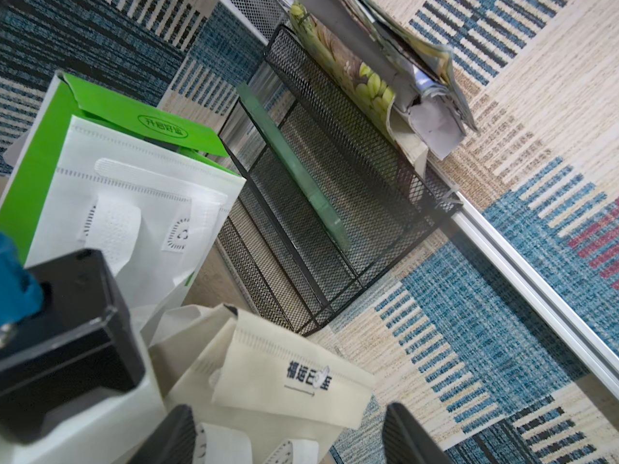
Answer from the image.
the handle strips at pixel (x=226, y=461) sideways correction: left by 1 inch
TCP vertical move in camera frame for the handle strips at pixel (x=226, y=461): down
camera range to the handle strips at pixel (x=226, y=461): 5 inches
